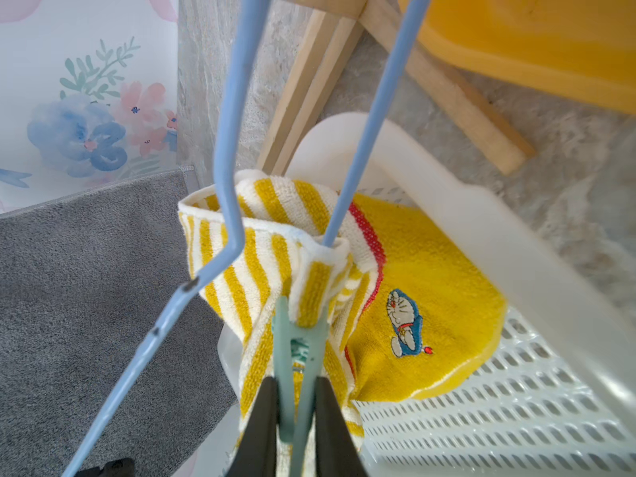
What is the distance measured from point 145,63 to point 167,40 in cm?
5.0

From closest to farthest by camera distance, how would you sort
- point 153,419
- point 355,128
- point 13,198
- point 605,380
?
point 605,380 → point 355,128 → point 153,419 → point 13,198

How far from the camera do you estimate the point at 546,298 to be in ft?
0.247

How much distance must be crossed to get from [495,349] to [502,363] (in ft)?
0.034

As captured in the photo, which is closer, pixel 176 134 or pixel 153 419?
pixel 153 419

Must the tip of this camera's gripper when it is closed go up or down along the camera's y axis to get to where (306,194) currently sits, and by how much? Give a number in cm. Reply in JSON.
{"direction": "up", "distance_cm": 6.9}

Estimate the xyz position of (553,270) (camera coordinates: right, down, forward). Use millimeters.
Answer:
(61, 8, 73)

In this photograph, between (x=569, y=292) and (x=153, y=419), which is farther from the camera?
(x=153, y=419)

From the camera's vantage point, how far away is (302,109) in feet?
0.772

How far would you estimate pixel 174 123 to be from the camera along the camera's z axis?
1.708 feet

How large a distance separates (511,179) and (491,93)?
0.153ft

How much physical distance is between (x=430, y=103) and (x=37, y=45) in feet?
1.616

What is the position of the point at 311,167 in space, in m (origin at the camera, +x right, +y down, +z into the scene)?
(-0.004, -0.031, 0.123)

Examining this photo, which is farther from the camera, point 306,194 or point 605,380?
point 306,194

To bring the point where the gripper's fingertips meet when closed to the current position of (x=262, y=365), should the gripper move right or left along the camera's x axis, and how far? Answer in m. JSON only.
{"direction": "left", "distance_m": 0.021}

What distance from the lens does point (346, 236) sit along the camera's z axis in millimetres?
117

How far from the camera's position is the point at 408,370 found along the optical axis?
211 mm

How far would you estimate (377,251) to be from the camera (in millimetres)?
121

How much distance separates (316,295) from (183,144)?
1.704 ft

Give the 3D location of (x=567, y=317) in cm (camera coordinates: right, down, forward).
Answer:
(6.4, 1.9, 7.4)

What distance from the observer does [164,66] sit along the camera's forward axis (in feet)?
1.443

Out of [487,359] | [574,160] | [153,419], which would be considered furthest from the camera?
[153,419]

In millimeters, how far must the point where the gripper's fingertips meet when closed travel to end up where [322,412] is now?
26

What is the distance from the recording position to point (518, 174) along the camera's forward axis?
0.519ft

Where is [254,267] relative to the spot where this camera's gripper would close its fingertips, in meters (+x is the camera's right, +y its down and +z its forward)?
(-0.025, -0.038, 0.029)

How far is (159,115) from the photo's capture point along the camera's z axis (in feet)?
1.616

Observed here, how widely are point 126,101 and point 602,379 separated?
60.1 cm
